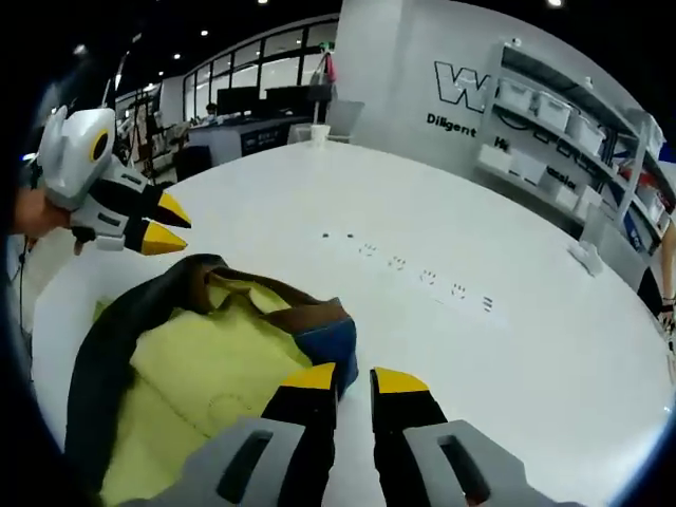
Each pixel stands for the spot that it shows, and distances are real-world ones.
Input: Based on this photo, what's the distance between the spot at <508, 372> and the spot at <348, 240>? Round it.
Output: roughly 0.26 m
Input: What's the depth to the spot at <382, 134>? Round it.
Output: roughly 2.12 m
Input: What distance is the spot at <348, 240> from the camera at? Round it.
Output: roughly 0.30 m
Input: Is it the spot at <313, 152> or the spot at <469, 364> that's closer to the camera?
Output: the spot at <469, 364>
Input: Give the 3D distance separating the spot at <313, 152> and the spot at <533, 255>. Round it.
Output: roughly 0.68 m
